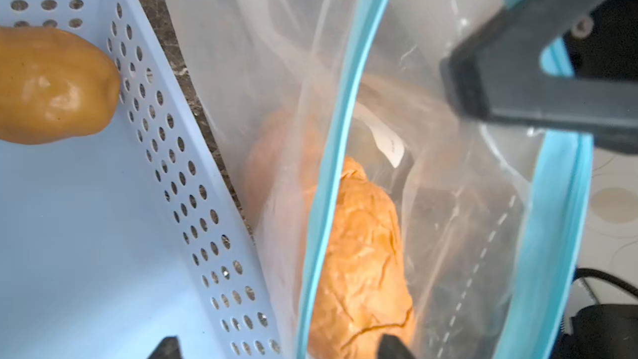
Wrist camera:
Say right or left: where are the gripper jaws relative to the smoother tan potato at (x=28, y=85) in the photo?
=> right
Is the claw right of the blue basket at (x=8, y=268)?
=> yes
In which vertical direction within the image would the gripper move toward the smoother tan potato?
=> up
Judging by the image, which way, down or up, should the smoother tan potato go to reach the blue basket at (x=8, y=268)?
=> down
